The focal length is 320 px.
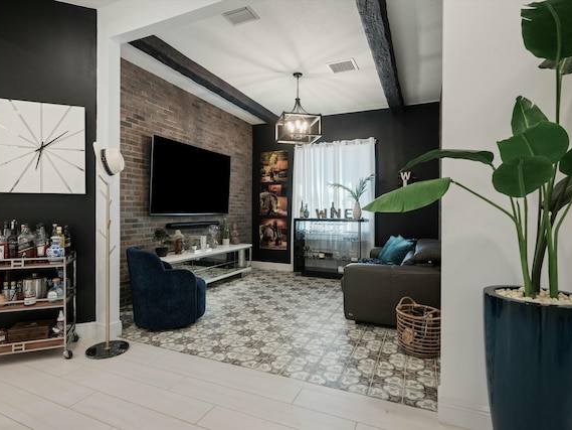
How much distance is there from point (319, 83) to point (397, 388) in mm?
3993

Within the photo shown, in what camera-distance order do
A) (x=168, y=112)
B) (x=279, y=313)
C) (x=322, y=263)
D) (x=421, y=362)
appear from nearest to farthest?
(x=421, y=362), (x=279, y=313), (x=168, y=112), (x=322, y=263)

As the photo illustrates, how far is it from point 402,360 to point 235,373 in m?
1.35

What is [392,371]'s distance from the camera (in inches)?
95.6

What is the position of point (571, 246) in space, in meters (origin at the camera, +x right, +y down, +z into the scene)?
(1.43, 0.16, 1.62)

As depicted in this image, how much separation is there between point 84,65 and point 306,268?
4.53 meters

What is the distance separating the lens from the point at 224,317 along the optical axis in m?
3.54

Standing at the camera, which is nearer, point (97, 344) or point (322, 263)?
point (97, 344)

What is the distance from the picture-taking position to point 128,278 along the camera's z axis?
3.95 metres

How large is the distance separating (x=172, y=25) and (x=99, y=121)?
3.65 feet

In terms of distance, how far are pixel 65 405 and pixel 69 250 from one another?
1.42m

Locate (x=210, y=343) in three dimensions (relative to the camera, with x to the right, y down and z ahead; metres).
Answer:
(-0.68, 1.17, 2.85)

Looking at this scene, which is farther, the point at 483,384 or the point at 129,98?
the point at 129,98

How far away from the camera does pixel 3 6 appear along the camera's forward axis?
263 centimetres

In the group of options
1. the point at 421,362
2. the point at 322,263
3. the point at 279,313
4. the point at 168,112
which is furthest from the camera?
the point at 322,263

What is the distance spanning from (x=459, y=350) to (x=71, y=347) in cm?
301

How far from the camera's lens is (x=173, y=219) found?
15.3 ft

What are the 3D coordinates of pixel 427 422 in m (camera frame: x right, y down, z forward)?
(0.81, 1.19, 1.84)

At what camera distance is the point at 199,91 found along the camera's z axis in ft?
16.0

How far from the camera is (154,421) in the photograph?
5.87 feet

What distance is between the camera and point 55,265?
8.06ft

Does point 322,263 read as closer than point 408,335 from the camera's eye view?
No

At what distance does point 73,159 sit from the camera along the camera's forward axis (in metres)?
2.84
